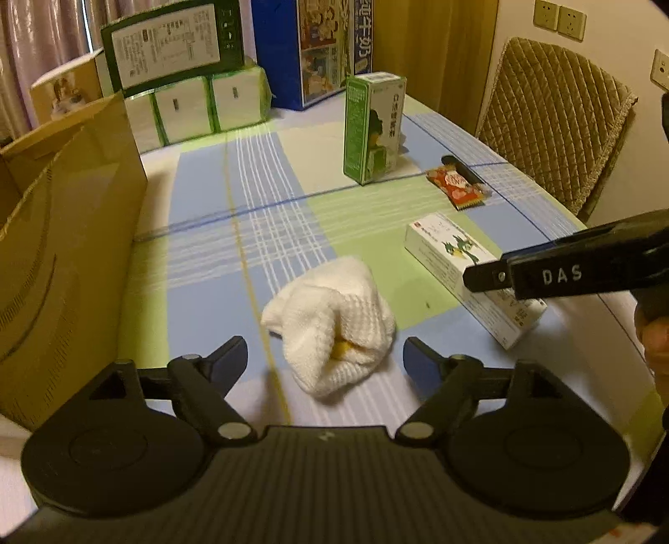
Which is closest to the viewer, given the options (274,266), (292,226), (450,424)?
(450,424)

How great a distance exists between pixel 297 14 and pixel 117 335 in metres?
0.477

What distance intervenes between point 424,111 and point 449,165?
0.729 ft

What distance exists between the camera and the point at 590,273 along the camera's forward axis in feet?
0.309

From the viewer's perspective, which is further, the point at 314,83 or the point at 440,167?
the point at 314,83

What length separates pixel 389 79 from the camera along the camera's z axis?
0.853ft

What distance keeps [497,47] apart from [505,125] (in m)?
0.281

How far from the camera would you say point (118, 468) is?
40 mm

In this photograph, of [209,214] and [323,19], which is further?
[323,19]

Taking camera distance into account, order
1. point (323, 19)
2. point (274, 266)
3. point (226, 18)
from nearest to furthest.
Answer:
point (274, 266), point (226, 18), point (323, 19)

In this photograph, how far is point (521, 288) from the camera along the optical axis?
0.434 ft

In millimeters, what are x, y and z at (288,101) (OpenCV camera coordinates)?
(-66, -282, 481)

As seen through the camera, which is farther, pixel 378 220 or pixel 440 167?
pixel 440 167

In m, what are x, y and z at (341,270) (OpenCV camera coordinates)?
(0.008, 0.003, 0.174)

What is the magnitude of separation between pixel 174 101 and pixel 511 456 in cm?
50.3

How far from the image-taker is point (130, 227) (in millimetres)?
274

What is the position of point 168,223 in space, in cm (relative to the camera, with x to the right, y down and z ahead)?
(-16.6, -4.4, 29.6)

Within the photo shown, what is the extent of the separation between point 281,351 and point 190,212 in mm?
191

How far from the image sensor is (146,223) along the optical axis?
297 mm

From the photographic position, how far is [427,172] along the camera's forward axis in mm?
351

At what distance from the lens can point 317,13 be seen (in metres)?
0.390

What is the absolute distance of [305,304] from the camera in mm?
153

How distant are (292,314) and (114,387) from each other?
9.4 centimetres
